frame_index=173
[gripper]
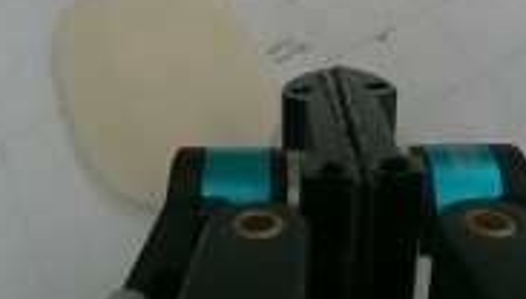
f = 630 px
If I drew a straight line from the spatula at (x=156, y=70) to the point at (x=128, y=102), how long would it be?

about 10 mm

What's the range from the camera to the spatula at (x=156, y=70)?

about 137 mm

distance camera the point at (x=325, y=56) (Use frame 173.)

about 133 mm

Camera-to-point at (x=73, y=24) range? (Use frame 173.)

about 146 mm

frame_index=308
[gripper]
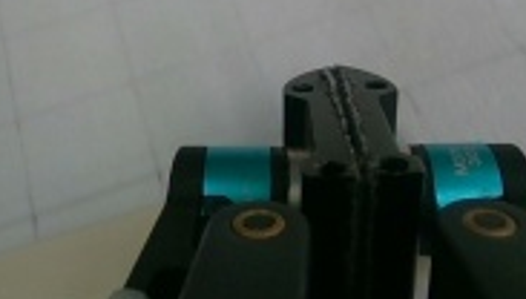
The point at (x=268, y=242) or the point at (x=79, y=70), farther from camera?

the point at (x=79, y=70)

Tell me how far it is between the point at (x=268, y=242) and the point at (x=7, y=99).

about 79 mm

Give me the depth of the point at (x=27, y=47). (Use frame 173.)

about 145 mm

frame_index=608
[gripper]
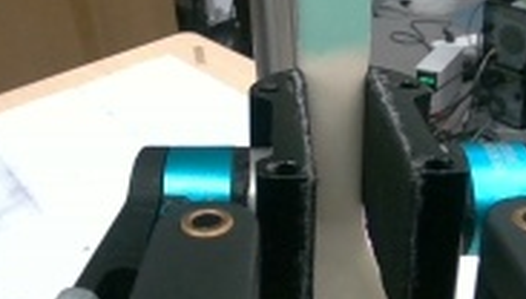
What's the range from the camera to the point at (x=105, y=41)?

about 2149 mm

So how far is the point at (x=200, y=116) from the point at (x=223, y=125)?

about 36 mm

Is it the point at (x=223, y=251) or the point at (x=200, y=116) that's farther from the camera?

the point at (x=200, y=116)

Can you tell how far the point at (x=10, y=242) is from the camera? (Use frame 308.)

about 112 mm

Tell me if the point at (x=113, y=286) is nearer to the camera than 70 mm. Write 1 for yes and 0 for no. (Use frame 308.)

0

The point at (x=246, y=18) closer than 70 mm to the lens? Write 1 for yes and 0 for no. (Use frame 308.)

0

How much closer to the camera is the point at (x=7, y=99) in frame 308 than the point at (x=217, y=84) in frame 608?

624 mm

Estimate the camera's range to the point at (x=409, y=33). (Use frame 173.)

about 133 mm

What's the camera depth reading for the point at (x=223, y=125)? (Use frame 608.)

about 667 mm

